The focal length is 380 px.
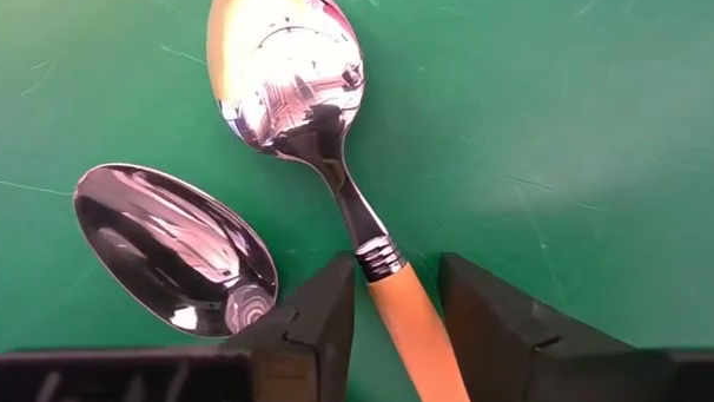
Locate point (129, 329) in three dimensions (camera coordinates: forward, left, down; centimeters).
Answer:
(12.6, 7.5, 4.2)

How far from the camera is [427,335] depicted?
101 mm

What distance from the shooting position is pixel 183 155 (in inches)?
4.60

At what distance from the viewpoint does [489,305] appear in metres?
0.073

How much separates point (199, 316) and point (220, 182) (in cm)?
3.9

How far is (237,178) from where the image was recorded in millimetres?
115

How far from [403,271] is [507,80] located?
0.057m

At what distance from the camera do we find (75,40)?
0.119 m

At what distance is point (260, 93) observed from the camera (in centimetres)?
9.5

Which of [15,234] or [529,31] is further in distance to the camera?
[15,234]

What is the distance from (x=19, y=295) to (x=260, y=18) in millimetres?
126

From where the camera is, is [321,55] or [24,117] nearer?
[321,55]

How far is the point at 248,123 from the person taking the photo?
0.097 metres

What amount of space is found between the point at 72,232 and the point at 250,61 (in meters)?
0.087

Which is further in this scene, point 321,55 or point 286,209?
point 286,209

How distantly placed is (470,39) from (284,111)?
53mm

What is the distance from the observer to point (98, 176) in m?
0.101

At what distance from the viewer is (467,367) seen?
8.5 cm

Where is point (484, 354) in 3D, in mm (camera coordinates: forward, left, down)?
(75, -25, 31)

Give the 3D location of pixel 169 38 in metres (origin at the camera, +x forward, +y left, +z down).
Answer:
(0.114, 0.056, -0.049)

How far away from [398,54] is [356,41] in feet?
0.046
